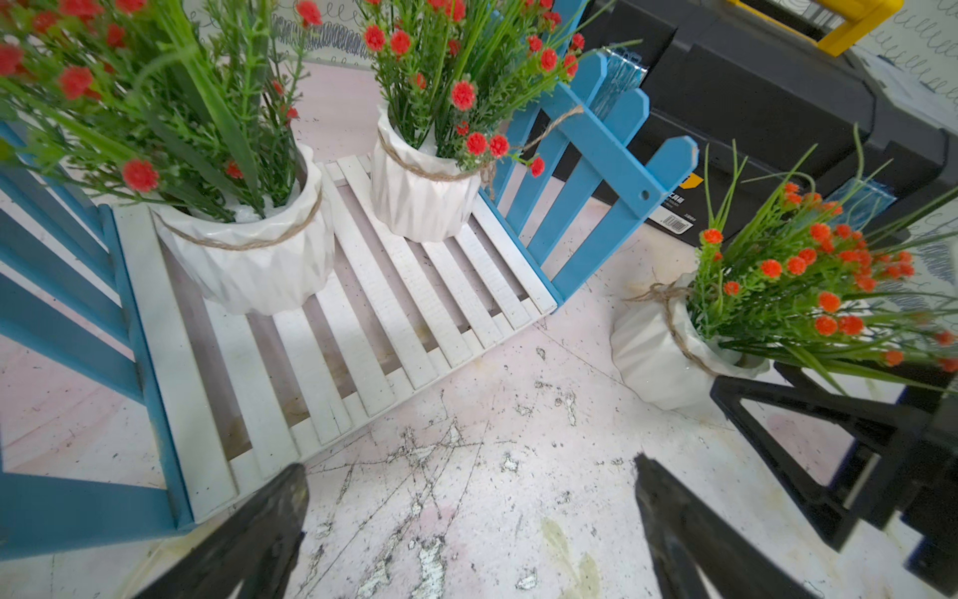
the jute twine at pixel <663, 292> horizontal side vs hand:
Right.
